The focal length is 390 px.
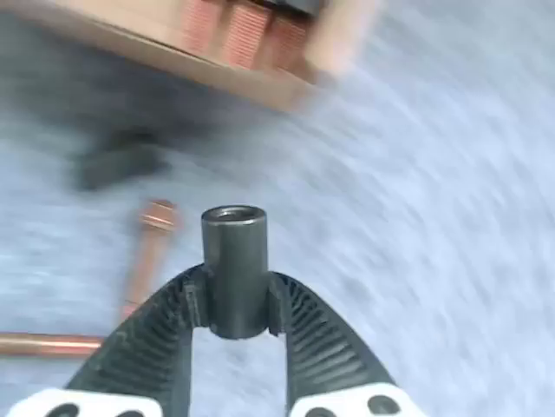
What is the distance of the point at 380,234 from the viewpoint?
0.180 m

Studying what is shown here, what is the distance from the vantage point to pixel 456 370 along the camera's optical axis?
7.32 inches

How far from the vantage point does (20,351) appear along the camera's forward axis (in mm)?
174

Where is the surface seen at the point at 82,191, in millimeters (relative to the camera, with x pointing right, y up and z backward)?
(-83, 4, -175)

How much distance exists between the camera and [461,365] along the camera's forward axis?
0.186 meters

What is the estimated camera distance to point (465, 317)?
18.4 centimetres

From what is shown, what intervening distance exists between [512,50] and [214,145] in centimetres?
14.0

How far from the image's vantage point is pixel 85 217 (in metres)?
0.175

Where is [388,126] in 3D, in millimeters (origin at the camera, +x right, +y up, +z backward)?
(53, 33, -178)

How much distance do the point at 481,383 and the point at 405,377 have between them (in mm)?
37

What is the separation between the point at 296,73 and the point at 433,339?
140 millimetres

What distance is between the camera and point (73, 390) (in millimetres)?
76

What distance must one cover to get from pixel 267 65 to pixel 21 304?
0.495ft

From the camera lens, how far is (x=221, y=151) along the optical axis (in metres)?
0.176

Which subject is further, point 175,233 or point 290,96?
point 175,233

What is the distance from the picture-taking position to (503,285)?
0.184m

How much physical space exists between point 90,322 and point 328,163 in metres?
0.128

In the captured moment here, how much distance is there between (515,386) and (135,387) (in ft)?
0.611

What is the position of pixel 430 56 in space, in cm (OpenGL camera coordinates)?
(7.1, 6.4, -17.7)

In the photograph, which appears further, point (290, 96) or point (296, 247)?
point (296, 247)
